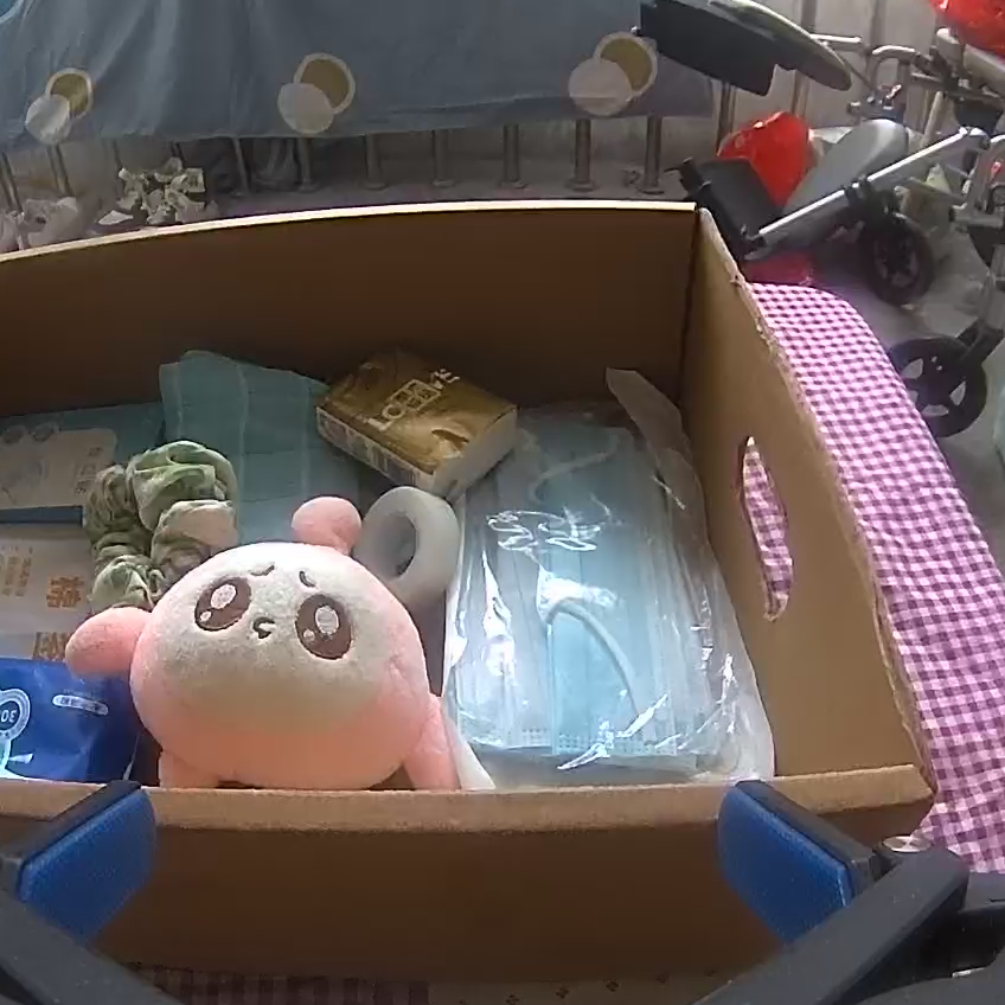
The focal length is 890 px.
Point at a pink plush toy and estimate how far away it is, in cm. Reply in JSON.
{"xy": [285, 670], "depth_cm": 24.9}
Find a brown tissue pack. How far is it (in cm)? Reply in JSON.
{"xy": [416, 423], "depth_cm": 34.8}
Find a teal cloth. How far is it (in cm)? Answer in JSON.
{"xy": [256, 433], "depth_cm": 36.9}
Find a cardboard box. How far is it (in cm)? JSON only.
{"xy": [506, 872], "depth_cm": 18.5}
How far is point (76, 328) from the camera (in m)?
0.38
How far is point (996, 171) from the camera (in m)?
0.80
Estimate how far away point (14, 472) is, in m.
0.39
